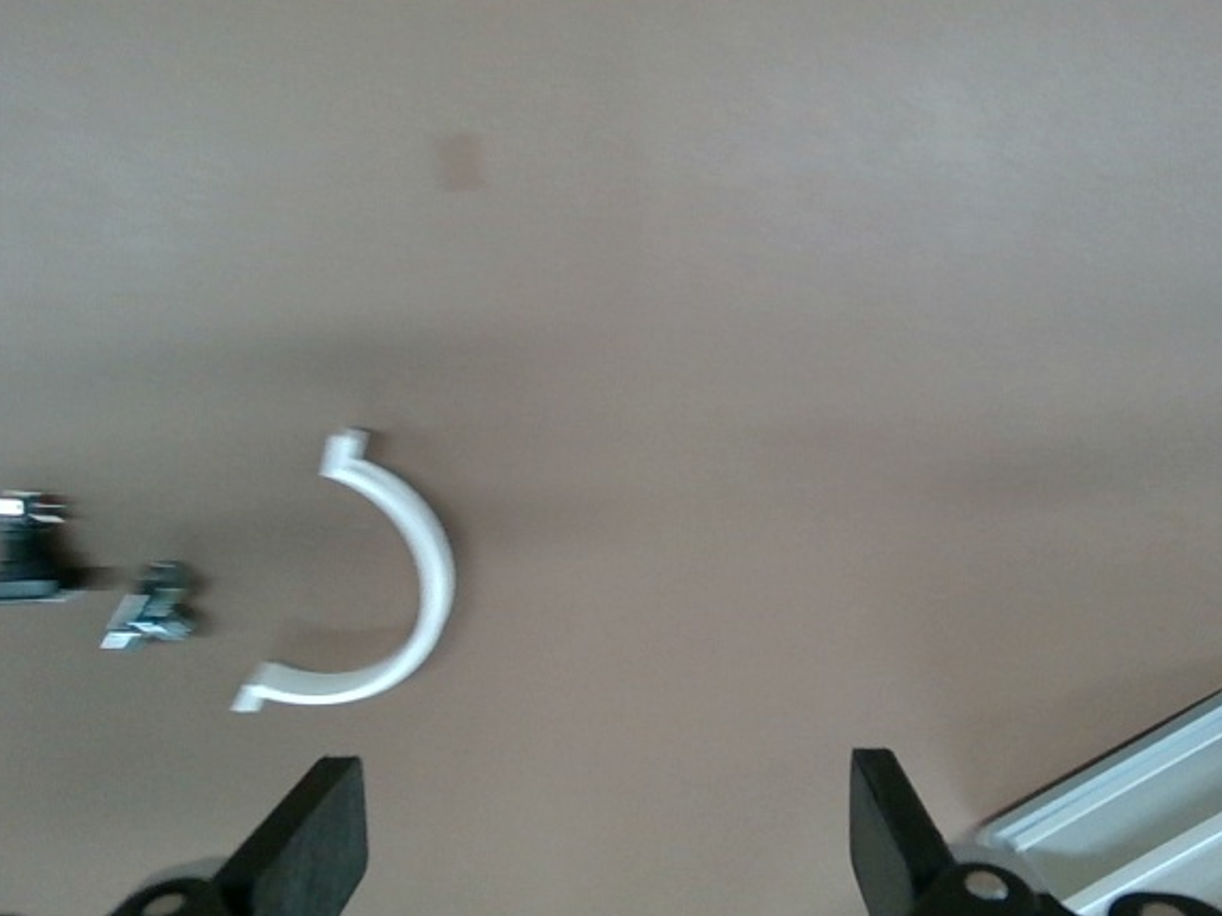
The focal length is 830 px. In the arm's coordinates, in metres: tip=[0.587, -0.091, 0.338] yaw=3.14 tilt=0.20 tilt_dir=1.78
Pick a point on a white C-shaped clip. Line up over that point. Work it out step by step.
White C-shaped clip: pixel (279, 683)
Spot straight below the gripper: (621, 401)
Gap right in the picture: about -0.223 m
Gap up in the picture: about -0.171 m
Picture right, in the arm's axes = (cos(yaw), sin(yaw)) = (cos(3.14), sin(3.14)) = (-1.000, 0.002)
Picture up, in the arm's axes = (-sin(yaw), cos(yaw)) = (-0.002, -1.000)
Move = gap right * picture right + gap up * picture up = -0.223 * (-1.000, 0.002) + (-0.171) * (-0.002, -1.000) = (0.223, 0.171) m
New position = tip + move = (0.587, -0.091) + (0.223, 0.171) = (0.810, 0.080) m
Length of the move = sqrt(0.223^2 + 0.171^2) = 0.281 m
Lined up to begin with (within 0.02 m)? 0.281 >= 0.02, so no
